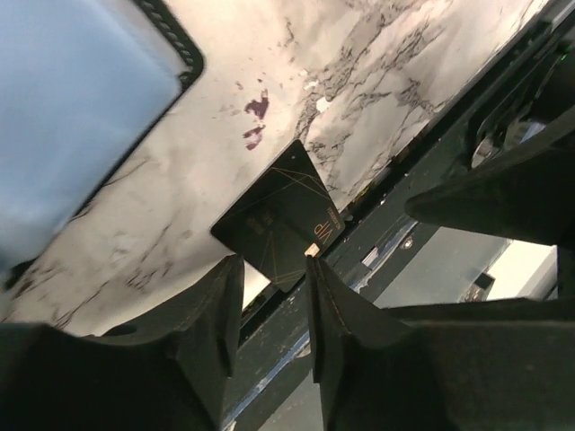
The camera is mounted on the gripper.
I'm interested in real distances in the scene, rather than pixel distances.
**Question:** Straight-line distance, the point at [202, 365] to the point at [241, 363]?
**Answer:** 5.5 inches

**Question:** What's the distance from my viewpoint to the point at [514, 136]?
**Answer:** 12.6 inches

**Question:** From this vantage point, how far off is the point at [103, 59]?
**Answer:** 3.1 inches

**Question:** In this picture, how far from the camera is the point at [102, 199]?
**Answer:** 4.1 inches

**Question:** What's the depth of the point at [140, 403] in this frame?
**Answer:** 2.4 inches

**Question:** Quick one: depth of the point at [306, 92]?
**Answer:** 5.4 inches

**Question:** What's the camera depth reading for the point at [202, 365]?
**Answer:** 3.7 inches

